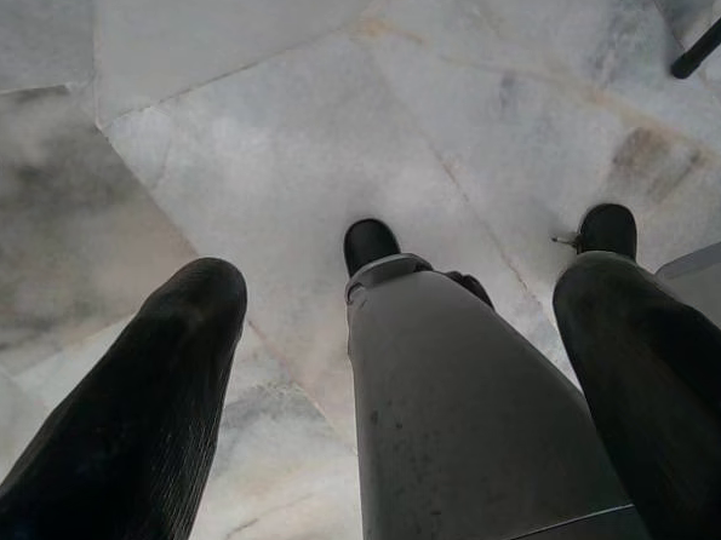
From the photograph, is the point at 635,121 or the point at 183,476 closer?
the point at 183,476

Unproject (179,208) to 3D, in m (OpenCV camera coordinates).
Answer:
(-0.216, -0.073, 0.586)

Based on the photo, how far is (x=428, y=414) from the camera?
12.0 centimetres

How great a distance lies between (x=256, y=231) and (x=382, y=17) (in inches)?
11.35

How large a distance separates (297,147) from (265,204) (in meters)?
0.077

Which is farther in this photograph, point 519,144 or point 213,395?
point 519,144

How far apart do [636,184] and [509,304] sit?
212mm

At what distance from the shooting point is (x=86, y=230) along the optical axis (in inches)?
23.24

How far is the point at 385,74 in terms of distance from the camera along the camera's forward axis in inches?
22.19

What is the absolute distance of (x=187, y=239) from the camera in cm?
59.2

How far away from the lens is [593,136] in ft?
1.897

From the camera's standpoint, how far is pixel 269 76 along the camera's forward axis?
562 millimetres

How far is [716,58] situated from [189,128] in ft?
2.054

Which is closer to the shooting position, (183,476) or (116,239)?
(183,476)

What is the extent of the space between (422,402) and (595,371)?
0.049 meters

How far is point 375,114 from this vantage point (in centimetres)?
57.1

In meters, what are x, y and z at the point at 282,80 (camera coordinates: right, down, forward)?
(-0.089, -0.219, 0.563)

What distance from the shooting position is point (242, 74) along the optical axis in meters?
0.561

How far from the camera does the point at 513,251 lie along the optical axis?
60.1cm

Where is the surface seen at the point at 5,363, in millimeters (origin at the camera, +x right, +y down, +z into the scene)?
(-452, 119, 621)

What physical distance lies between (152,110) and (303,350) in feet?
1.107
